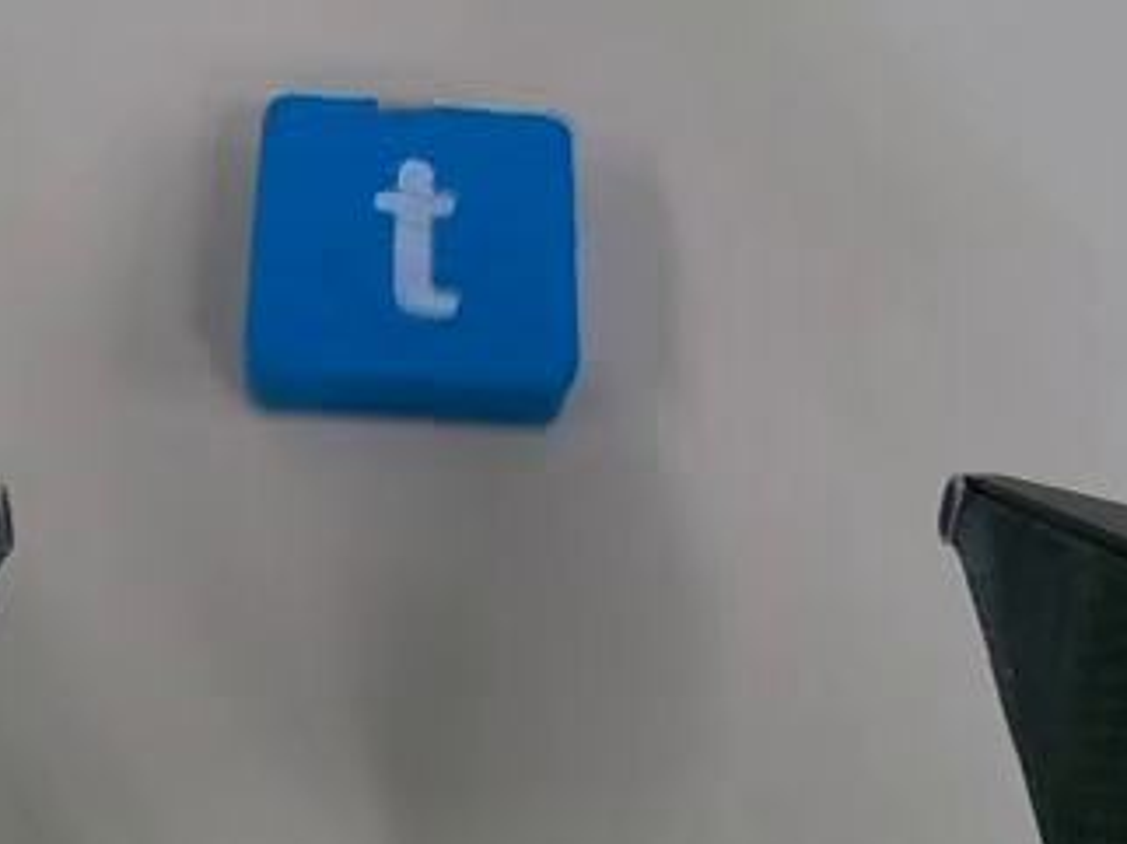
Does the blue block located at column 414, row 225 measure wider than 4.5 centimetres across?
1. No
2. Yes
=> 1. No
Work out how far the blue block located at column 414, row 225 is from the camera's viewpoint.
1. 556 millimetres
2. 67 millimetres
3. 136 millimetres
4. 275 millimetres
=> 3. 136 millimetres
